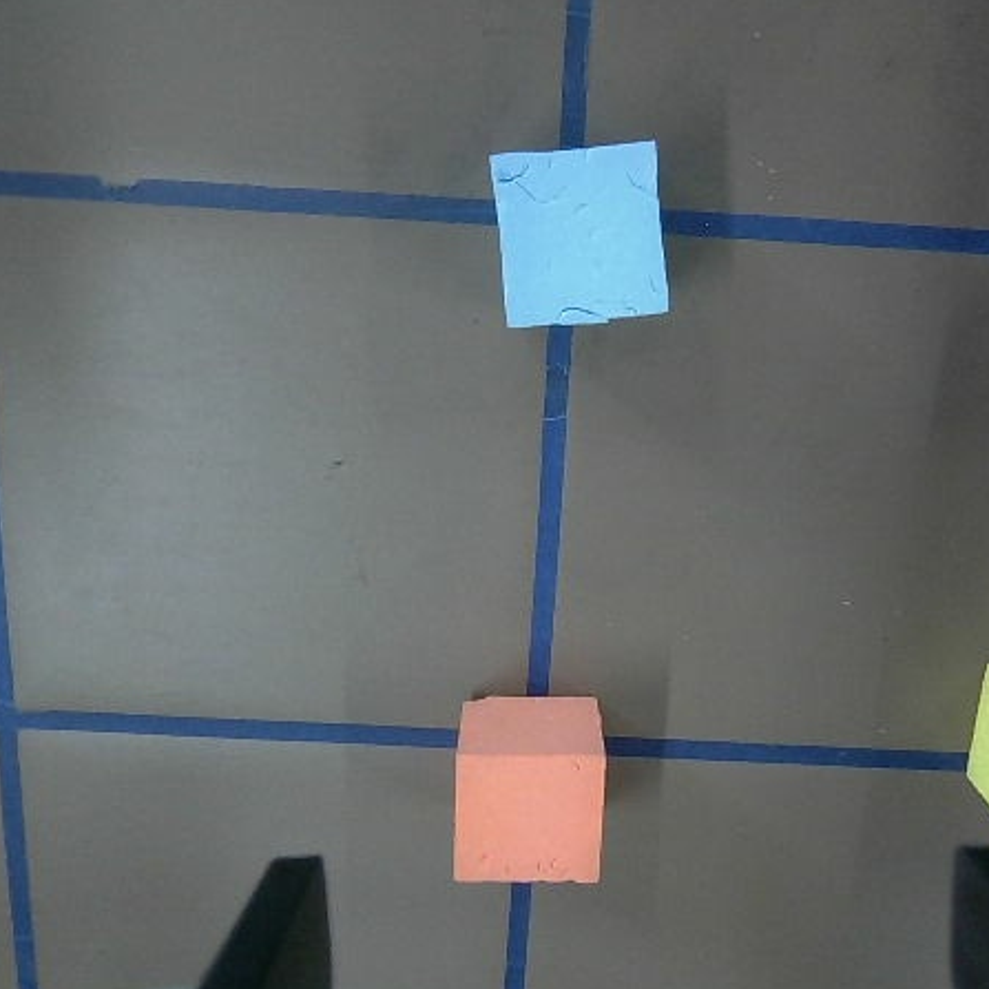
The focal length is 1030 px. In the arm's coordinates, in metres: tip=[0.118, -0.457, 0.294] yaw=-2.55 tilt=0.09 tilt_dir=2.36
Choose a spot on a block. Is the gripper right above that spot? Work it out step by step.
Block: pixel (580, 211)
Going straight down, the gripper lands at: (574, 505)
Offset right in the image: about 0.003 m
Offset up in the image: about 0.119 m
Image right, in the arm's axes = (cos(yaw), sin(yaw)) = (cos(-2.55), sin(-2.55)) = (-0.830, -0.558)
Image up, in the arm's axes = (-sin(yaw), cos(yaw)) = (0.558, -0.830)
Move = offset right * image right + offset up * image up = 0.003 * (-0.830, -0.558) + 0.119 * (0.558, -0.830) = (0.064, -0.100) m
Goal = tip + move = (0.118, -0.457) + (0.064, -0.100) = (0.182, -0.557) m
Distance to move = sqrt(0.064^2 + (-0.100)^2) = 0.119 m
Lined up (within 0.02 m)? 0.119 >= 0.02, so no
